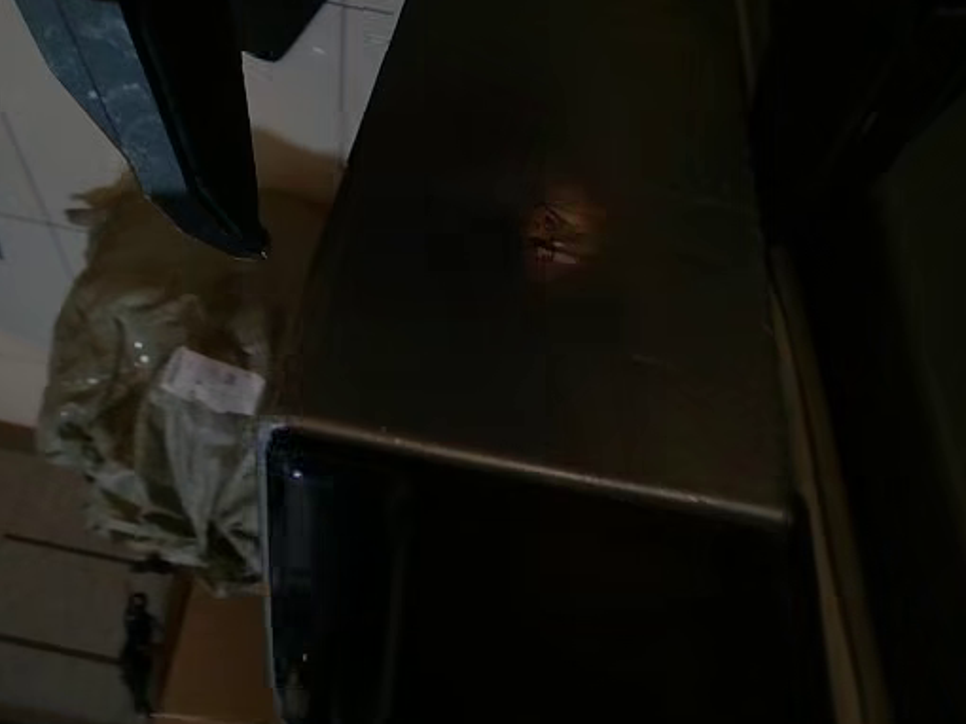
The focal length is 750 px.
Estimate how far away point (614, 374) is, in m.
0.066
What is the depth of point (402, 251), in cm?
7.2
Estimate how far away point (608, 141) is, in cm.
8.2
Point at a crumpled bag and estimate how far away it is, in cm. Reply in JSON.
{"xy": [160, 417], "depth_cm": 91.7}
